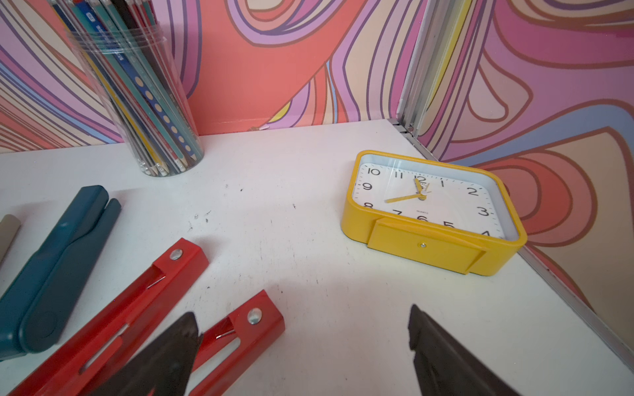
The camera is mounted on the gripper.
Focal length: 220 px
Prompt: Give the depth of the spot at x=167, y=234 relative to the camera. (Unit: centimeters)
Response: That's 23.1 cm.

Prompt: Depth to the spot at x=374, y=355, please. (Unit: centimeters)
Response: 16.1 cm, roughly.

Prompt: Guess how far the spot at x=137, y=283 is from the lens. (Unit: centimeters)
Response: Around 17.4 cm.

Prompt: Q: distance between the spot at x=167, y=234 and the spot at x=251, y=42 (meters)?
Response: About 0.288 m apart.

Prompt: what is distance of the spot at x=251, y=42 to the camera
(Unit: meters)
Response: 0.342 m, roughly.

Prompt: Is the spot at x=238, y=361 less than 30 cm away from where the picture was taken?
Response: yes

